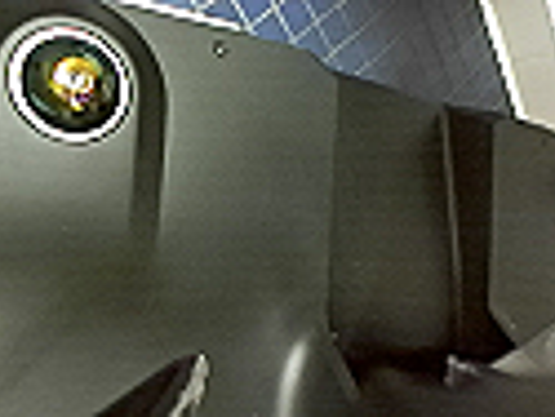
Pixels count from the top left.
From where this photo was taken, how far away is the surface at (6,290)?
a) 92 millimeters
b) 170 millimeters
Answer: b)
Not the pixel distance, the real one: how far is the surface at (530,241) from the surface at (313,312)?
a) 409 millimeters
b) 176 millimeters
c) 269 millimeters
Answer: c)
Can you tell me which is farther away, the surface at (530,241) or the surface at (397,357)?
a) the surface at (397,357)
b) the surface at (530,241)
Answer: b)
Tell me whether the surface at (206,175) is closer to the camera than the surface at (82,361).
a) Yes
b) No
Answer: b)
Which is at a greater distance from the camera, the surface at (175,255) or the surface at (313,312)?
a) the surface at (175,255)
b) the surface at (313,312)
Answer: b)
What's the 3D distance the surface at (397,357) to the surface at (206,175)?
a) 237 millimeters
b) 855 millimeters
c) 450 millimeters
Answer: a)
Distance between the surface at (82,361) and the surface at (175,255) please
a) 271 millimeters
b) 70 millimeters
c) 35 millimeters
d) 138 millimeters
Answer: b)
